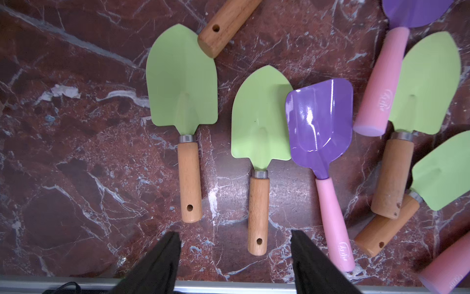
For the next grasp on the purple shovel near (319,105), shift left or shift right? right
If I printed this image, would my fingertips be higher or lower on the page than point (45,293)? higher
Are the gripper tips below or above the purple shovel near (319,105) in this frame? below
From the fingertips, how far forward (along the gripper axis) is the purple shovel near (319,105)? ~10.8 cm
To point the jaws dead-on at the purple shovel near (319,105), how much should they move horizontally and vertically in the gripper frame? 8.8 cm to the right / 4.6 cm up
